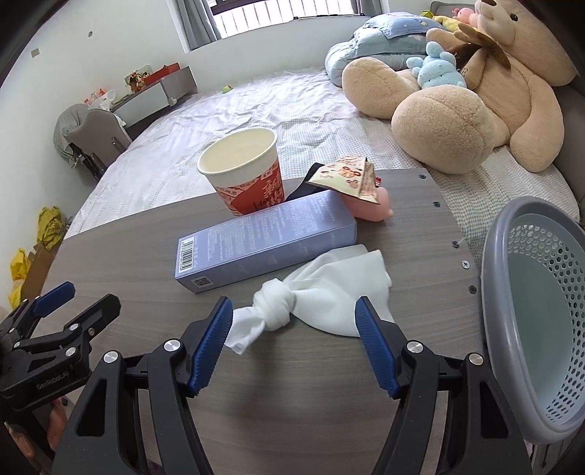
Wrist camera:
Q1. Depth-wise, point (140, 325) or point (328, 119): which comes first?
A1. Point (140, 325)

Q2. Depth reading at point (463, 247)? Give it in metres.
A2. 0.163 m

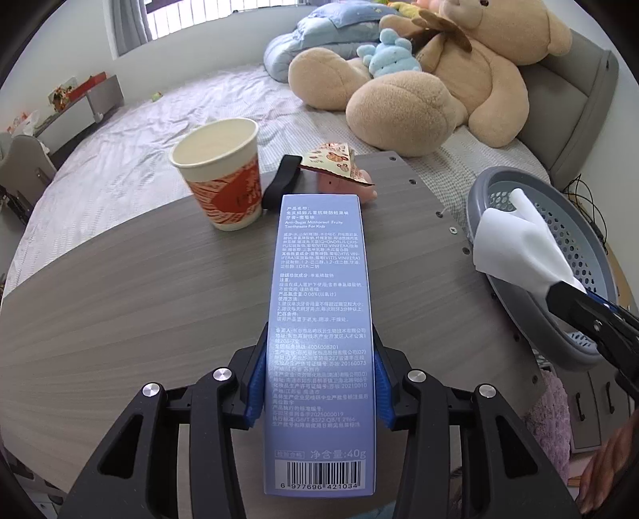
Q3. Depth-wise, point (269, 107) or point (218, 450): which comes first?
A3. Point (218, 450)

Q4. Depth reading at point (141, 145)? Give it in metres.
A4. 0.527 m

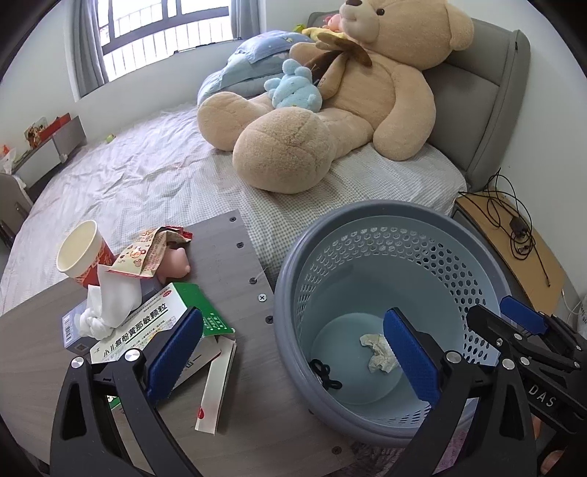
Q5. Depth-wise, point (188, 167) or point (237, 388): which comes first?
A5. Point (237, 388)

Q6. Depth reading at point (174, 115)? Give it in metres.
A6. 1.004 m

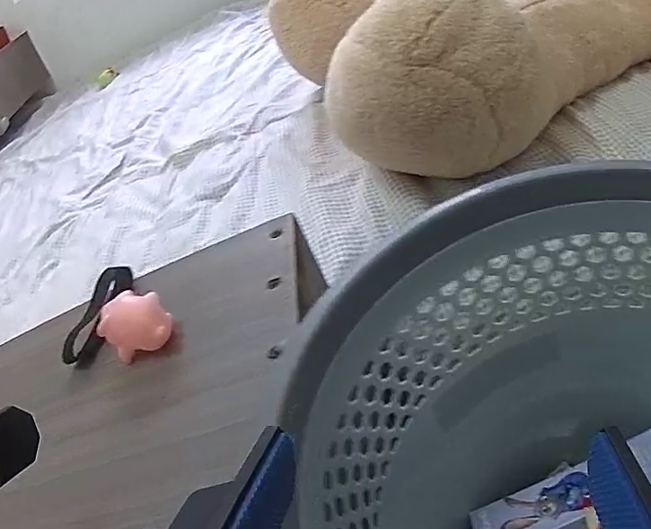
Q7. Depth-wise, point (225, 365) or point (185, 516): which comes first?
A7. Point (185, 516)

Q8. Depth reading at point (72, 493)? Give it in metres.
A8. 0.258 m

